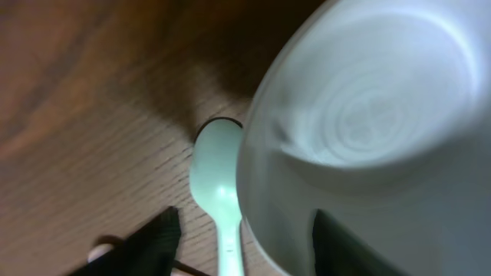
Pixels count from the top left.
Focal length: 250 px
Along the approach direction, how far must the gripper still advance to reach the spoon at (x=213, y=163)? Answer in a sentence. Along the gripper's pointing direction, the spoon at (x=213, y=163) lies ahead of the fingertips by 2.8 centimetres.
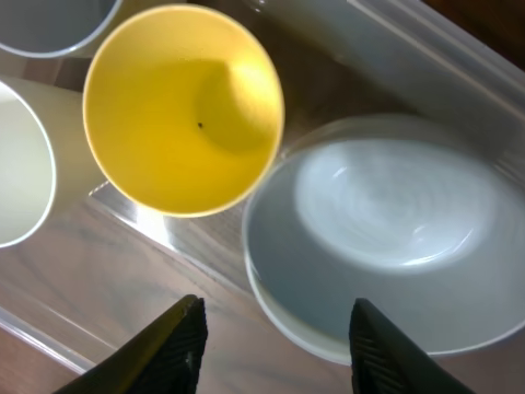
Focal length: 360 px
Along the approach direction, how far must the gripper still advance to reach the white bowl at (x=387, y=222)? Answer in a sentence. Along the gripper's pointing direction, the white bowl at (x=387, y=222) lies ahead of the fingertips by 11.9 centimetres.
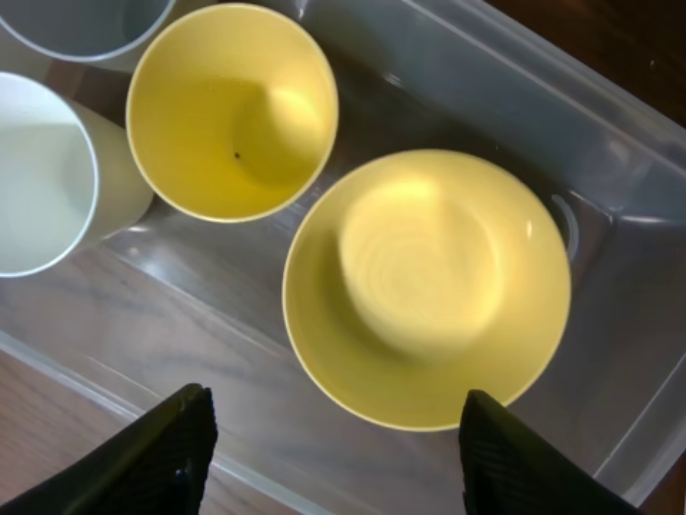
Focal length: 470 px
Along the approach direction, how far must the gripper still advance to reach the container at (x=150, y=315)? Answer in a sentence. Along the gripper's pointing direction, the container at (x=150, y=315) lies ahead of the fingertips by 15.9 centimetres.
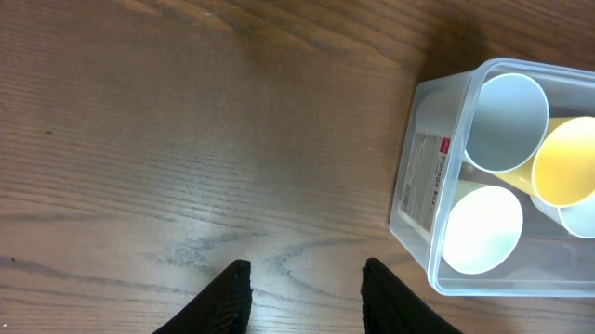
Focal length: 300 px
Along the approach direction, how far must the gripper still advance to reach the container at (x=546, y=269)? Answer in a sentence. Along the gripper's pointing direction, the container at (x=546, y=269) lies ahead of the fingertips by 22.1 centimetres.
